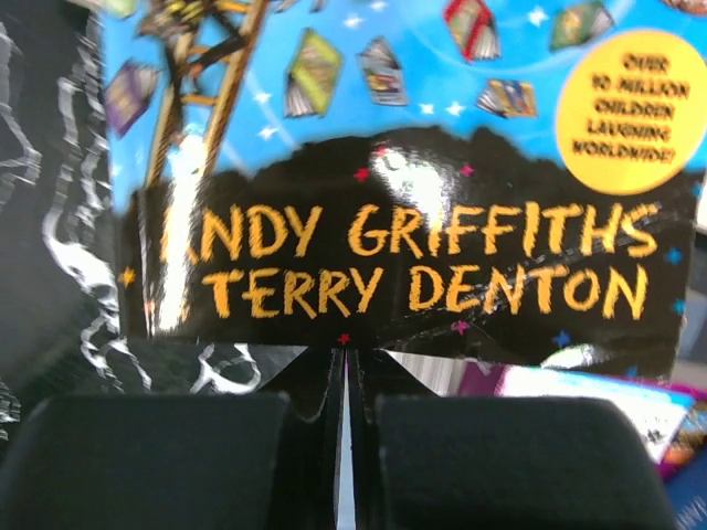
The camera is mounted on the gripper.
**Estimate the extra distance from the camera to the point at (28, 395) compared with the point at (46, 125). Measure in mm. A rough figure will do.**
Around 28 millimetres.

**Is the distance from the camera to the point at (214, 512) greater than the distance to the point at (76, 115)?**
No.

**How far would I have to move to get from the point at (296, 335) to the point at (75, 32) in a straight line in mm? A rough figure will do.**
Around 142 millimetres.

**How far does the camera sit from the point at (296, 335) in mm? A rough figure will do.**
Around 97 millimetres.

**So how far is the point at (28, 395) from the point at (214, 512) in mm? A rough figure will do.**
Around 200 millimetres.

